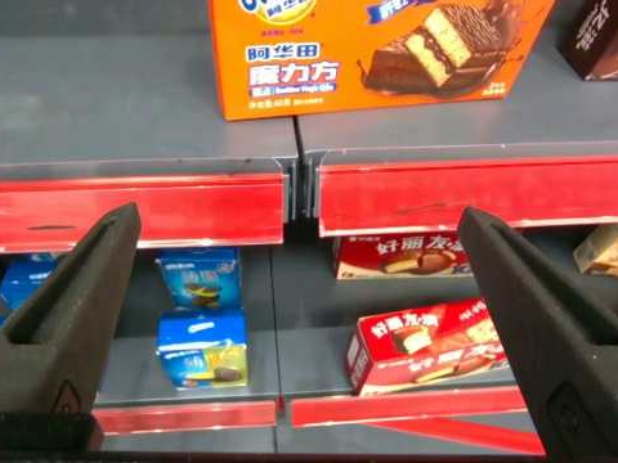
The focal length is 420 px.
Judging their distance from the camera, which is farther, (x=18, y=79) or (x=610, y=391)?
(x=18, y=79)

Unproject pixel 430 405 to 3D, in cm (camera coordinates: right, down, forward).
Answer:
(15.9, 23.1, 56.9)

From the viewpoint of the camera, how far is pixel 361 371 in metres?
0.517

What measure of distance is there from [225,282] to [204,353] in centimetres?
10.5

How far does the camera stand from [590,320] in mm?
88

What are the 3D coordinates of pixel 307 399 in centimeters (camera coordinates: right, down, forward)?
(-0.4, 21.9, 54.8)

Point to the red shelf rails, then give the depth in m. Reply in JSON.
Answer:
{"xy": [184, 212], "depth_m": 0.225}

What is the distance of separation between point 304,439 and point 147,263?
35.5cm

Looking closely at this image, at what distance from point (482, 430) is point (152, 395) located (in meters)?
0.641

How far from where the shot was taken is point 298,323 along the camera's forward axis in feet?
1.986

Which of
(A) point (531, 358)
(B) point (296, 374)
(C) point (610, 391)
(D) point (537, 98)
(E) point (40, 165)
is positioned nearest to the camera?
(C) point (610, 391)

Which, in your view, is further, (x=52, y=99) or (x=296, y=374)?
(x=296, y=374)

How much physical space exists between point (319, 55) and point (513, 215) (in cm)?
14.4

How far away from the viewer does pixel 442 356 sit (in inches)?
19.50

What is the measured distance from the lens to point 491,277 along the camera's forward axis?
0.112m

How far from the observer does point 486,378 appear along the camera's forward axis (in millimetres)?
562

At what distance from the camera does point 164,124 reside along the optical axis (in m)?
0.236

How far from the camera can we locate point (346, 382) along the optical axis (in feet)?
1.831
